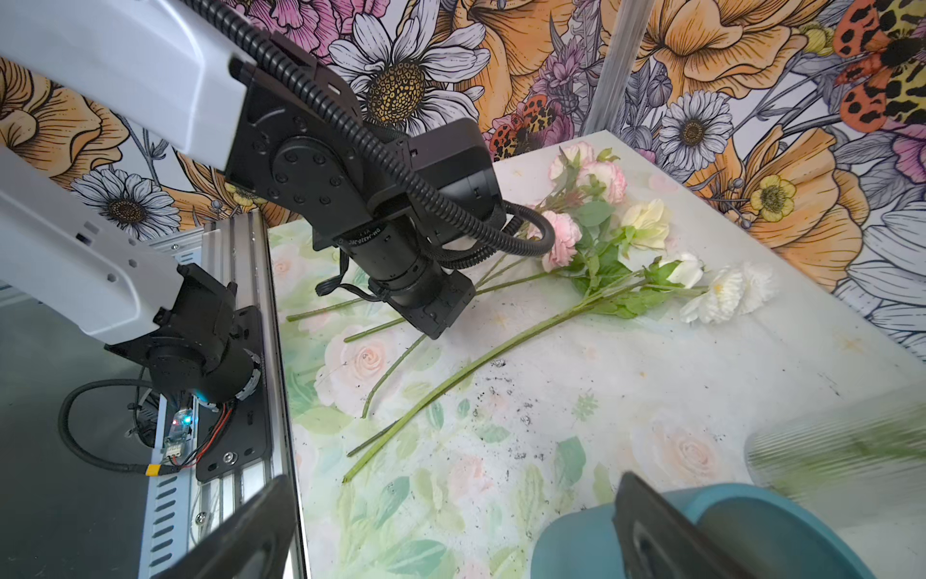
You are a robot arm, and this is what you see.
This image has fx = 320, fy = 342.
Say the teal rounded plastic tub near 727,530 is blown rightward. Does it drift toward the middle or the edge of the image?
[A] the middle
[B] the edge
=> B
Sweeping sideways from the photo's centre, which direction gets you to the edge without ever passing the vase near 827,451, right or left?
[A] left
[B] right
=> A
